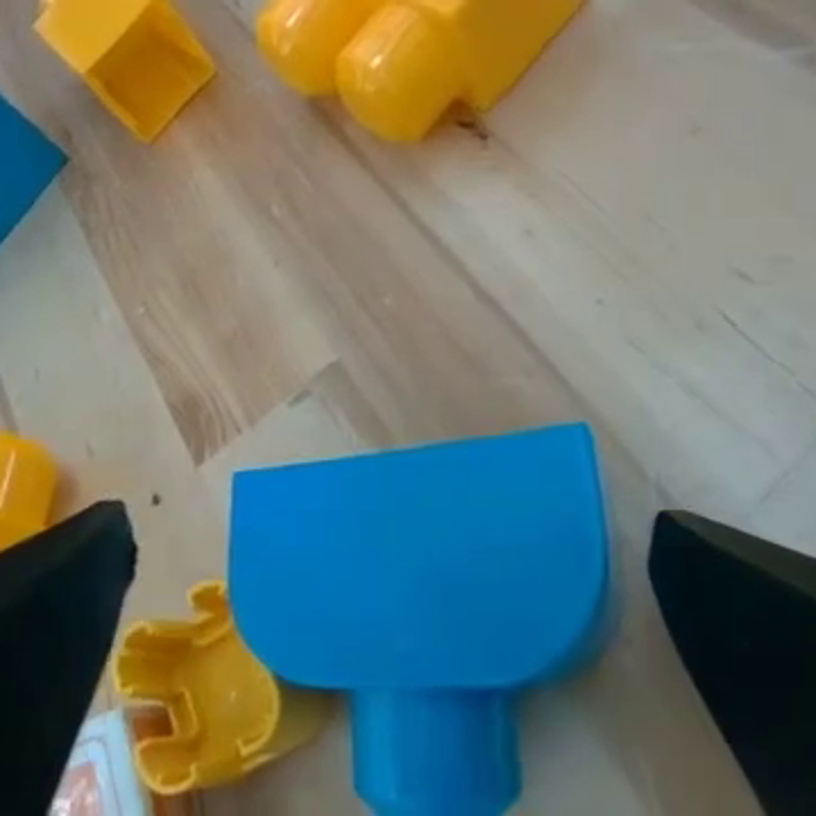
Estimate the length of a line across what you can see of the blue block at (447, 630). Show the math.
Physical span ≈ 5.3 cm
Endpoints: (258, 658), (606, 608)
Span in pixels = √((606 − 258)² + (658 − 608)²) = 352 px
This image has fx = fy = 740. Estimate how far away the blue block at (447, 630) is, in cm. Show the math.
Depth = focal length × physical span / span in pixels = 740 × 5.3 / 352 = 11.1 cm
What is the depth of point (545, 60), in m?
0.176
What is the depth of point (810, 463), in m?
0.125
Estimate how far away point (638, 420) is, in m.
0.139
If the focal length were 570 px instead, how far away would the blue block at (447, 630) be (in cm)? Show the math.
Depth = focal length × physical span / span in pixels = 570 × 5.3 / 352 = 8.6 cm
